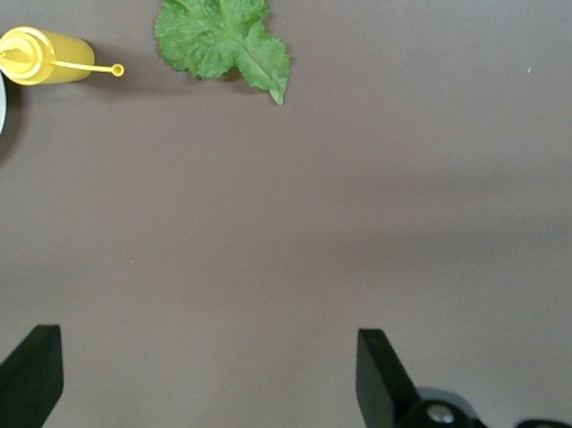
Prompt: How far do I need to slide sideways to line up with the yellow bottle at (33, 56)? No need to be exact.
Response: Roughly 16 cm left for the yellow bottle at (33, 56).

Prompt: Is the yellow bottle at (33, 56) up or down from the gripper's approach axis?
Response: For pointing at the yellow bottle at (33, 56), the required vertical shift in the tool frame is up.

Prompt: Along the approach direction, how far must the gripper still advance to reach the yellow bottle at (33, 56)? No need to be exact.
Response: Looks like 26 cm.

